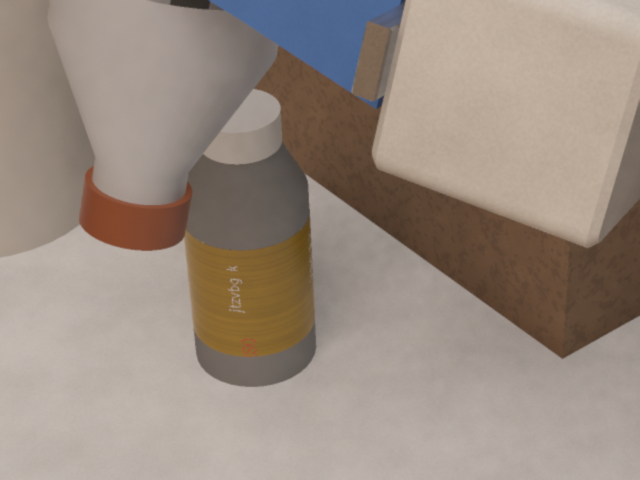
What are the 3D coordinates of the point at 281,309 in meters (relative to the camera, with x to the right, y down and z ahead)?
(-0.014, 0.026, 0.626)

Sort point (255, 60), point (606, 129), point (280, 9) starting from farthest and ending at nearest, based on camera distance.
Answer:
point (255, 60) → point (280, 9) → point (606, 129)

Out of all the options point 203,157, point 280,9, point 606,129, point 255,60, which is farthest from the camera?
point 203,157

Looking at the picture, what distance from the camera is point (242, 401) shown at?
63.8cm

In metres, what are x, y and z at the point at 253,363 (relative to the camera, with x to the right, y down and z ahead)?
(-0.025, 0.046, 0.637)

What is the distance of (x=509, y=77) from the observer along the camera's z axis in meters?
0.343

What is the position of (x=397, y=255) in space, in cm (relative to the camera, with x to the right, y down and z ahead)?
(3.2, 0.6, 70.9)

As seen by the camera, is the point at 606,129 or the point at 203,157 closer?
the point at 606,129

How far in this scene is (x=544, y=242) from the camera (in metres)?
0.631

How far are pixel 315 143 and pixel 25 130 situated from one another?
5.23 inches

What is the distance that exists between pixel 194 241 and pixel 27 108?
0.104m

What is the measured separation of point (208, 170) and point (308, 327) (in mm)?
80

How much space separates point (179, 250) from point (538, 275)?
0.161 meters

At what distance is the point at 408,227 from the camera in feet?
2.316

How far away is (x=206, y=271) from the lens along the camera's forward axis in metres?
0.618

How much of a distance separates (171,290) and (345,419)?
0.352 ft

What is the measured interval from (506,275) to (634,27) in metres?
0.335

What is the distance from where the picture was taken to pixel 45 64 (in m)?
0.662

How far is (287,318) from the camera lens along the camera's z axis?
2.068 ft

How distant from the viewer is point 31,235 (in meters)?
0.716

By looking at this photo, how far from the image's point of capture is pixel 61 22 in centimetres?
43.2

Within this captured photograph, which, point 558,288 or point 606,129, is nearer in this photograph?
point 606,129
